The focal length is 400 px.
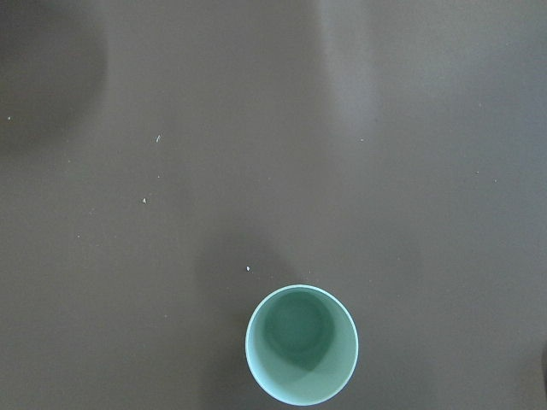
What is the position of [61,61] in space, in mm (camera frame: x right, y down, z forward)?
(-207, -142, 385)

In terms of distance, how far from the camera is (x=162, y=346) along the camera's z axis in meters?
0.347

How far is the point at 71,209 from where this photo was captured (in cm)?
36.5

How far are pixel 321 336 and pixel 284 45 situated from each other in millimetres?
271

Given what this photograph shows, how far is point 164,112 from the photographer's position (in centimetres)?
37.6

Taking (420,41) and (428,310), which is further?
(420,41)

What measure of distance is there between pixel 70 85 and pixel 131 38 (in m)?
0.074

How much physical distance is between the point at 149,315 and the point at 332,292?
16.3cm

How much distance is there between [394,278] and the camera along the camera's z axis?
35.1 centimetres

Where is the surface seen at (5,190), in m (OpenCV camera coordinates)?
(-0.250, -0.016, 0.369)

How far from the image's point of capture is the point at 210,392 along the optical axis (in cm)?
34.1

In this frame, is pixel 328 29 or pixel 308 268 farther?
pixel 328 29

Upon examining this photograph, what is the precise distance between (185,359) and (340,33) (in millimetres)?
333

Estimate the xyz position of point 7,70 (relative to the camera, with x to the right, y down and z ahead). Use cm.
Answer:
(-26.0, -13.4, 38.5)

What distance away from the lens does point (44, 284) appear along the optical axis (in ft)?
1.169

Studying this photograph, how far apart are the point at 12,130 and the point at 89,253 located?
142 mm

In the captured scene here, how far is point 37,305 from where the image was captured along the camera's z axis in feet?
1.162

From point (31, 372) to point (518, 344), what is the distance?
0.424 metres

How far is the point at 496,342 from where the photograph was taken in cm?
34.2

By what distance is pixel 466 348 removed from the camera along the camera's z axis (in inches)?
13.45
